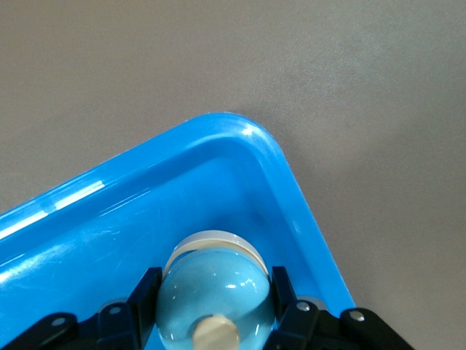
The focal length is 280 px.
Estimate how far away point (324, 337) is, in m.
0.10
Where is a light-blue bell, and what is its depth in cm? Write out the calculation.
Pixel: (215, 291)
Opposite edges: (159, 290), (270, 290)
Size in pixels = 270 - 159 = 111 px
Physical size ≈ 5.2 cm
Distance = focal length · physical size / size in pixels = 280 · 5.2 / 111 = 13.1 cm
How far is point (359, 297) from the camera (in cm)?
19.2
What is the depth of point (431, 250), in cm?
19.1
